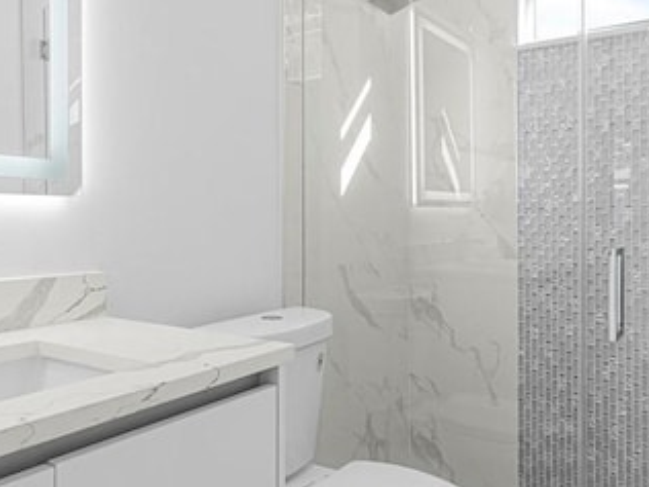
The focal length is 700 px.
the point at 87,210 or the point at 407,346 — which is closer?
the point at 87,210

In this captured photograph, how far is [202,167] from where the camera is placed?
1.69 m

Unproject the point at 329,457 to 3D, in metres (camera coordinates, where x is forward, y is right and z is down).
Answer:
(2.06, 0.01, 0.62)

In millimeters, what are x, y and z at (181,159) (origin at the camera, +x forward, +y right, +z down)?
(1623, -330, -195)

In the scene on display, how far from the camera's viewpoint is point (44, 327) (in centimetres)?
126

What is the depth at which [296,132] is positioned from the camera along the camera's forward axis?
2.04 m

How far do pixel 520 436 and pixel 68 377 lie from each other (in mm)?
1372

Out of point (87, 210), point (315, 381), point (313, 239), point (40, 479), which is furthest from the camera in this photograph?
point (313, 239)

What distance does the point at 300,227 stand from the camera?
2042mm

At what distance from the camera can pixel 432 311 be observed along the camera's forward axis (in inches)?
81.1

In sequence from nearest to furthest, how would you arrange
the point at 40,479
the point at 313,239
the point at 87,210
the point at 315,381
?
the point at 40,479 → the point at 87,210 → the point at 315,381 → the point at 313,239

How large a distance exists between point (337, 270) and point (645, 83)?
100 centimetres

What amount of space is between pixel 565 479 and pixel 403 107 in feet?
3.72

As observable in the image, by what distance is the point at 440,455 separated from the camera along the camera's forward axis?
208cm

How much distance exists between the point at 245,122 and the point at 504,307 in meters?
0.89

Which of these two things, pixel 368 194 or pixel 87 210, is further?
pixel 368 194

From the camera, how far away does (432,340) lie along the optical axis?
6.79 ft

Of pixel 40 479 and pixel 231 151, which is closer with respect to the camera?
pixel 40 479

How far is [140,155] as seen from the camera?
4.99 ft

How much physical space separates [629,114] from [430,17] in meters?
0.60

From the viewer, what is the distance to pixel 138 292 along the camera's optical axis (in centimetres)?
153

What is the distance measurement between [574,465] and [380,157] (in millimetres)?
1015

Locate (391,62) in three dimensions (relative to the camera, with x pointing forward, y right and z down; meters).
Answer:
(2.03, 0.19, -0.52)
